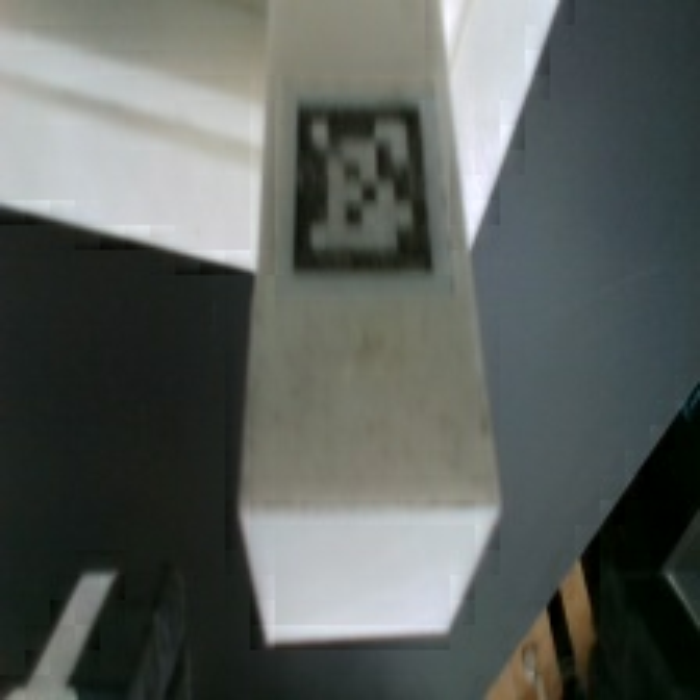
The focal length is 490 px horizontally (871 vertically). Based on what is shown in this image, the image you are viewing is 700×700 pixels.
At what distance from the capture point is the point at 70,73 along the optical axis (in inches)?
4.44

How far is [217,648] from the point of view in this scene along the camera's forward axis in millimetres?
300

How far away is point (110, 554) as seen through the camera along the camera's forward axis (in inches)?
9.75

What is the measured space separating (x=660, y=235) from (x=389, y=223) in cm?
16.1

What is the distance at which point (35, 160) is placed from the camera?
119 mm

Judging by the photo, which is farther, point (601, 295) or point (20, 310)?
point (601, 295)

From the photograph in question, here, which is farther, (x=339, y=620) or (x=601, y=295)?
(x=601, y=295)

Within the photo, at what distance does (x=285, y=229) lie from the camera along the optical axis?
7.2 centimetres

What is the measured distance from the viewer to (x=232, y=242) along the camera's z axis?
0.441ft

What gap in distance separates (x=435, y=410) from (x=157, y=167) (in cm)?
8.9

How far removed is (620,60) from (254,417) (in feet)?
0.47

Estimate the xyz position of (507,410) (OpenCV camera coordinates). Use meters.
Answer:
(0.070, 0.017, 0.226)

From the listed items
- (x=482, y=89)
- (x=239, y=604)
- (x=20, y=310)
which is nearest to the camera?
(x=482, y=89)

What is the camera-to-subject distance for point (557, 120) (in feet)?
0.53

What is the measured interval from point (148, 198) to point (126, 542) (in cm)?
15.2

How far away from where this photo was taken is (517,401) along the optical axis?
224mm

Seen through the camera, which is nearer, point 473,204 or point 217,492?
point 473,204

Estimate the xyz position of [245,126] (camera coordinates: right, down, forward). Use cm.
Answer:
(-2.7, -3.0, 12.3)

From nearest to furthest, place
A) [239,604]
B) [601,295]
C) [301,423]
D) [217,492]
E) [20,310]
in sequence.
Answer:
[301,423] → [20,310] → [601,295] → [217,492] → [239,604]

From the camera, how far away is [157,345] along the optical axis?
190 mm

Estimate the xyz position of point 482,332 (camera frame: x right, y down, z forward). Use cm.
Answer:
(5.3, -0.3, 20.3)

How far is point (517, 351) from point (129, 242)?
15.3 centimetres

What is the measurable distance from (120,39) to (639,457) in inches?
9.94
